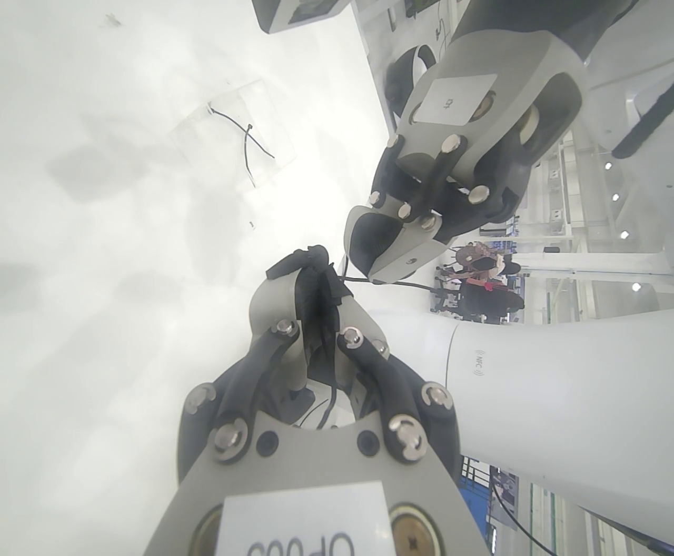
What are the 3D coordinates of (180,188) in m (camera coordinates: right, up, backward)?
(-0.154, 0.095, -0.253)

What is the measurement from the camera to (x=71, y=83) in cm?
18.7

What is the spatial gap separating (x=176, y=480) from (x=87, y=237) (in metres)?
0.27

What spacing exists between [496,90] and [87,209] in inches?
11.33

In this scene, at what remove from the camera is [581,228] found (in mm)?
4237

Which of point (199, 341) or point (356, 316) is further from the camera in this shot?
point (199, 341)

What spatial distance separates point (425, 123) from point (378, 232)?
5.9cm

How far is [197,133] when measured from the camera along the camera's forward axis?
262 mm

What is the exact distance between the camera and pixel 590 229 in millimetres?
4167

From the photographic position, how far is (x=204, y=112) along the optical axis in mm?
267

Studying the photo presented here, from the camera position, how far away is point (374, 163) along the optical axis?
59.5 cm

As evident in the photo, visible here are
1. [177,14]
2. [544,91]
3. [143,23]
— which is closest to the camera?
[544,91]

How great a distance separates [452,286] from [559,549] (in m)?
3.49

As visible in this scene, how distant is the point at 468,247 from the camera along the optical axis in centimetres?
421.0

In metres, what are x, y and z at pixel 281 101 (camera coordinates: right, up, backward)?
(-0.064, 0.261, -0.352)

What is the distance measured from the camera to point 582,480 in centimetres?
25.3

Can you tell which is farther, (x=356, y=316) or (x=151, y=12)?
(x=151, y=12)

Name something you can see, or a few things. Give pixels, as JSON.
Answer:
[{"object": "clear plastic sheet", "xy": [263, 117]}]
